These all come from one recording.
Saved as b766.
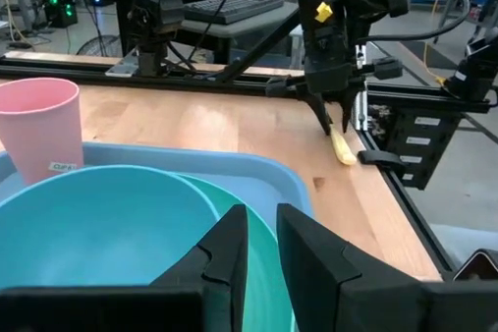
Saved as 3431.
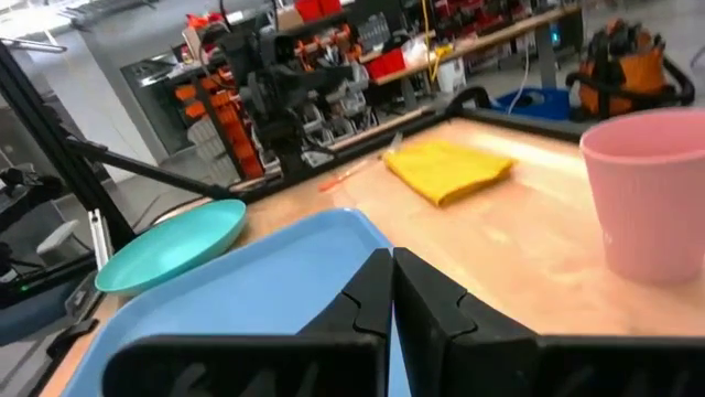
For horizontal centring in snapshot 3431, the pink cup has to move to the left.
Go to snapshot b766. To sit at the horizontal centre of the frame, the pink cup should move right.
